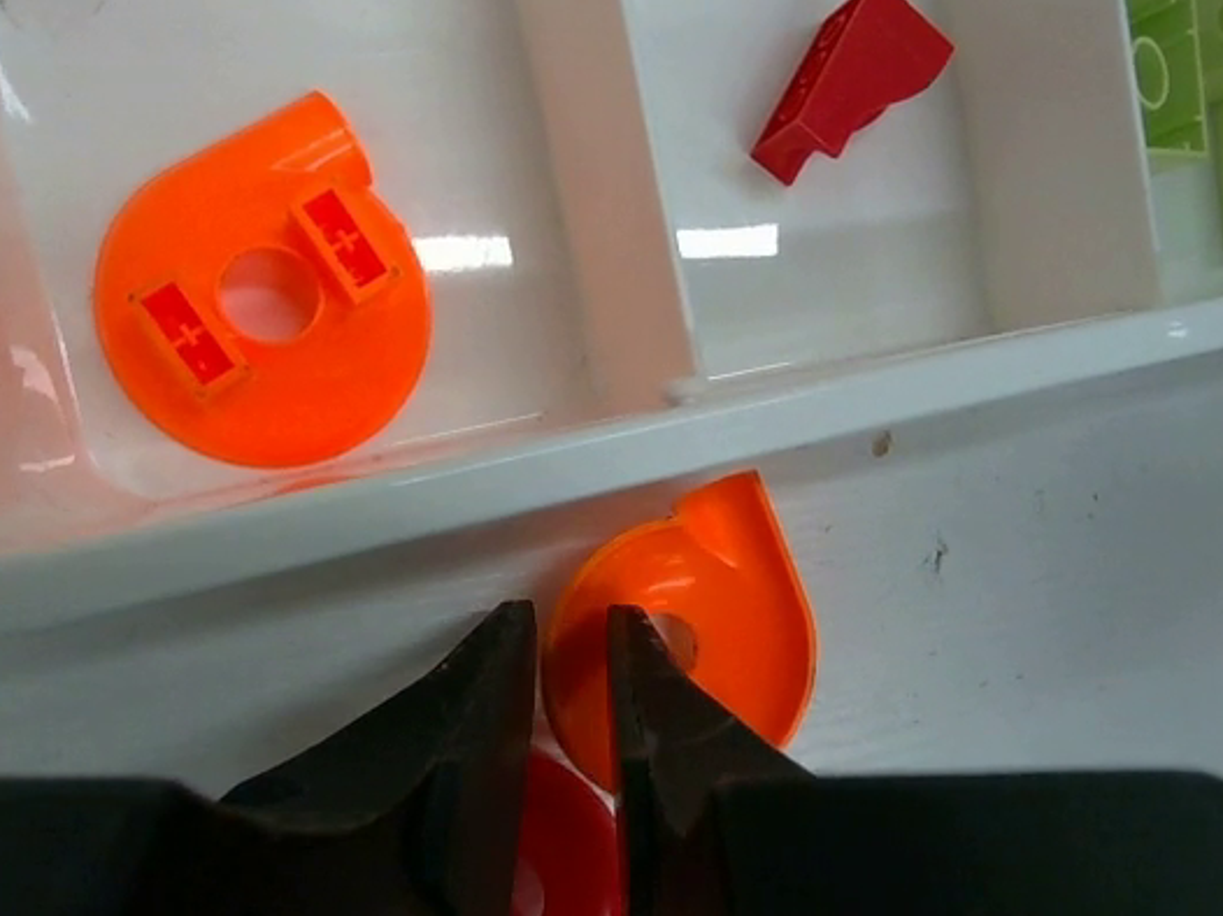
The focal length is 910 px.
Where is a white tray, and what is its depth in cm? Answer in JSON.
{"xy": [654, 315], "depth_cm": 12.5}
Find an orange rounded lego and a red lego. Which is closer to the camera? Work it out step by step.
Orange rounded lego: pixel (268, 233), depth ≈ 12.3 cm
Red lego: pixel (877, 52), depth ≈ 15.2 cm
Compare the depths: 12.3 < 15.2
Closer: orange rounded lego
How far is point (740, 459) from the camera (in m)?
0.10
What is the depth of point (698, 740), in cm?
8.9
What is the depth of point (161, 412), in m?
0.13
